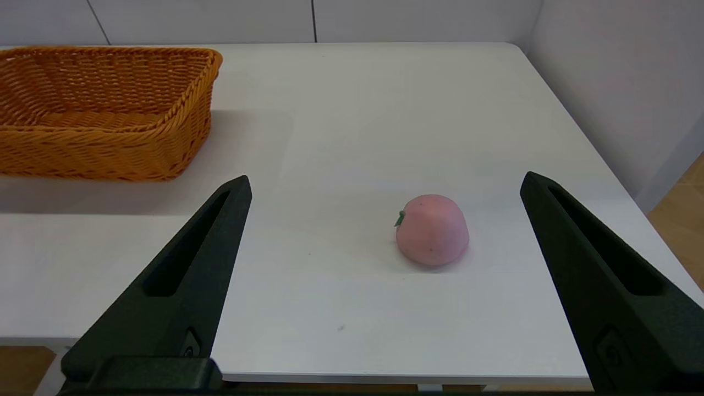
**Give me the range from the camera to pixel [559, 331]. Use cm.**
24.5

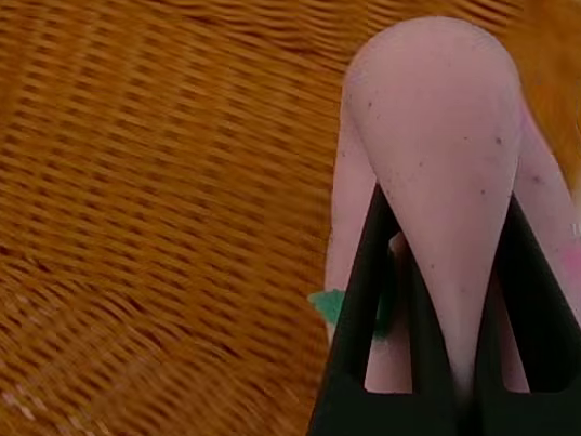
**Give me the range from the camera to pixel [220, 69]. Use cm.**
28.2

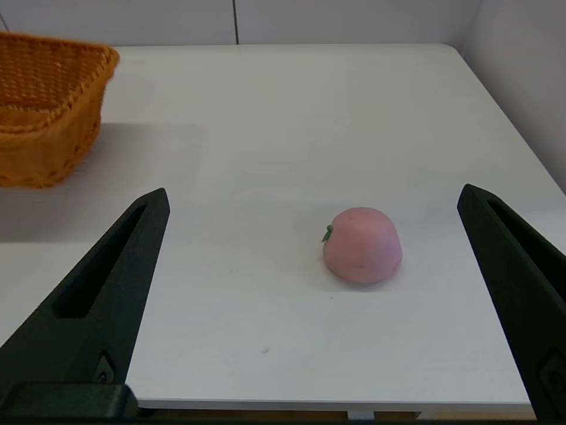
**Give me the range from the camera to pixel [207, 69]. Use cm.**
59.0

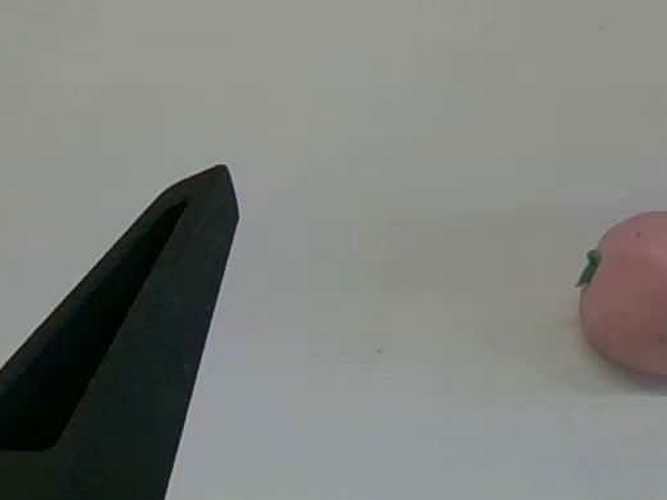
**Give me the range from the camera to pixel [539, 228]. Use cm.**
34.1

